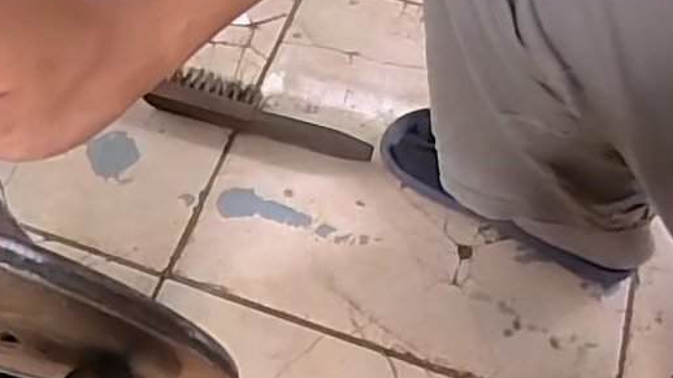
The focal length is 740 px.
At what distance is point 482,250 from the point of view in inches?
27.97

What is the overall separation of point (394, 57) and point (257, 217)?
9.81 inches

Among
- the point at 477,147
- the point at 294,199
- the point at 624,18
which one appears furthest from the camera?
the point at 294,199

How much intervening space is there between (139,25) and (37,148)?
0.196ft

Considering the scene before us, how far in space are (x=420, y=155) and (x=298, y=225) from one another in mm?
135

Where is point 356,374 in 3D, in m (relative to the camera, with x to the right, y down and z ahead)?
(0.016, 0.158, 0.646)

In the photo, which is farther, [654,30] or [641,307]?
[641,307]

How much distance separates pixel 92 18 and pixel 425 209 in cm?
50.0

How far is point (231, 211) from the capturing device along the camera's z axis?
72.2cm

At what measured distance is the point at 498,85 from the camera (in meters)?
0.454

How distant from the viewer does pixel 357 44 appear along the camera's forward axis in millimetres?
829

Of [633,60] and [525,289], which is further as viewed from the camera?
[525,289]

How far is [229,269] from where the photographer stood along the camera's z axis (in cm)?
69.3

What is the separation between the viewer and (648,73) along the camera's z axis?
377 mm

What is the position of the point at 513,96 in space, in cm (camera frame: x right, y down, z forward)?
(10.8, -5.7, 45.7)

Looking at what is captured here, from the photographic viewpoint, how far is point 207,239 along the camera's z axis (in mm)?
707

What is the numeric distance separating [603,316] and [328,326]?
0.246 meters

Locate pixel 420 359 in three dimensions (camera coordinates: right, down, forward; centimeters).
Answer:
(7.2, 14.7, 65.8)

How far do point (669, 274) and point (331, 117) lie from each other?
0.353 metres

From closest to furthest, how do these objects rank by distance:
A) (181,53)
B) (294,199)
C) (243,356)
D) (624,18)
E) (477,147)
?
(181,53), (624,18), (477,147), (243,356), (294,199)

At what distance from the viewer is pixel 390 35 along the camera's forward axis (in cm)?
84.0

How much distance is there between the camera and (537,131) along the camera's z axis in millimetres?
482

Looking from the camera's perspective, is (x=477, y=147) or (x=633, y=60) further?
(x=477, y=147)
